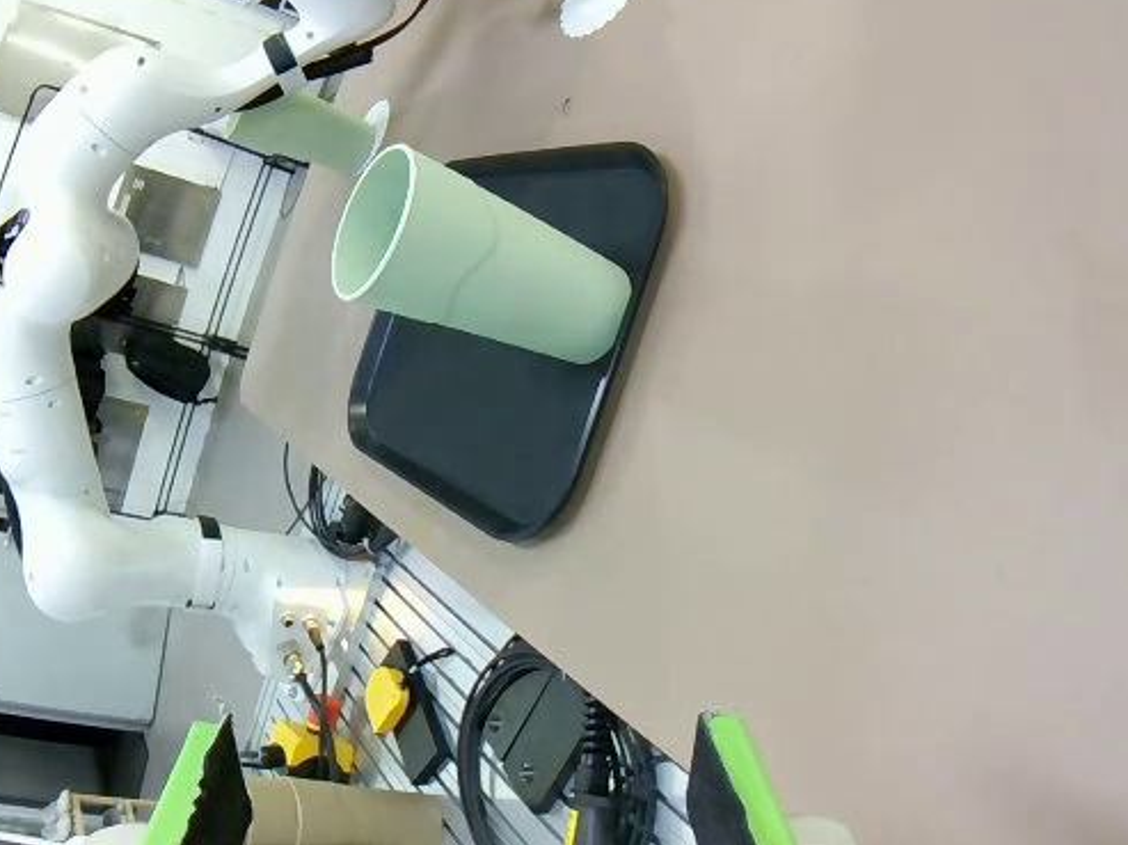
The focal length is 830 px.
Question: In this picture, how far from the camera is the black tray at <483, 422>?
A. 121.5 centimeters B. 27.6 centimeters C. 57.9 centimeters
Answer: C

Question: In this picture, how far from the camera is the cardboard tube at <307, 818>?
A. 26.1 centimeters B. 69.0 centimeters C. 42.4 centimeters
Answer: B

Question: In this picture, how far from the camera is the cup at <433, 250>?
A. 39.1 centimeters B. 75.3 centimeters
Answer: A

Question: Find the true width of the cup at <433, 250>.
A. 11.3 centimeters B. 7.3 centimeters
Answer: B

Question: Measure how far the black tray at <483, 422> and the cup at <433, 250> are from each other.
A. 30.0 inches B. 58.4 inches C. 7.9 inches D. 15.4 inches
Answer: C

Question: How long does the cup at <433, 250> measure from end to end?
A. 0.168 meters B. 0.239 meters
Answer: A

